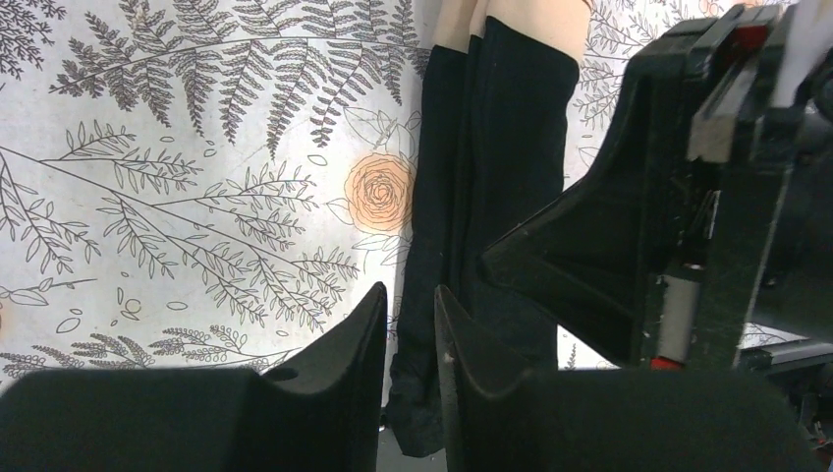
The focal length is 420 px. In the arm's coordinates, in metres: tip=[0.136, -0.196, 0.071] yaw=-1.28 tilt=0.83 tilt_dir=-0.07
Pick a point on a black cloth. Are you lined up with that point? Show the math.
Black cloth: pixel (498, 88)
Going straight down, the gripper lands at: (364, 263)
Offset right in the picture ≈ 0.057 m
Offset up in the picture ≈ 0.083 m
Picture right, in the arm's axes = (cos(yaw), sin(yaw)) = (cos(-1.28), sin(-1.28)) = (0.287, -0.958)
Picture up, in the arm's axes = (-sin(yaw), cos(yaw)) = (0.958, 0.287)
Move = offset right * picture right + offset up * picture up = 0.057 * (0.287, -0.958) + 0.083 * (0.958, 0.287) = (0.096, -0.031) m
Target = tip + move = (0.136, -0.196) + (0.096, -0.031) = (0.232, -0.227) m
Distance to move = sqrt(0.096^2 + (-0.031)^2) = 0.101 m
Lined up (within 0.02 m)? 0.101 >= 0.02, so no
